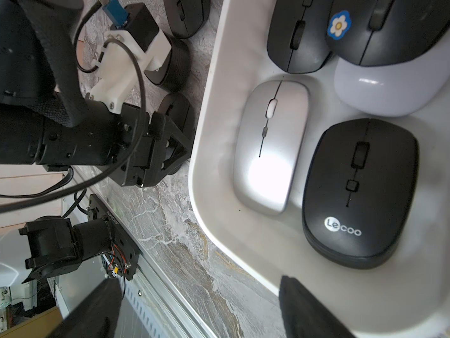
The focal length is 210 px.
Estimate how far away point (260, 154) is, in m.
0.182
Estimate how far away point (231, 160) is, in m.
0.216
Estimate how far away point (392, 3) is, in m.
0.103
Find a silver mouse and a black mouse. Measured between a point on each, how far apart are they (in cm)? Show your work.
Silver mouse: at (275, 112), depth ≈ 17.1 cm
Black mouse: at (360, 186), depth ≈ 13.4 cm
Gap across the image ≈ 6.7 cm
Depth gap = 17.1 - 13.4 = 3.7 cm
Total distance = √(gap across the image² + depth gap²) = √(6.7² + 3.7²) = 7.7 cm
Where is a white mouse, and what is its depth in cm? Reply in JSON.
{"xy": [394, 90], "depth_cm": 13.0}
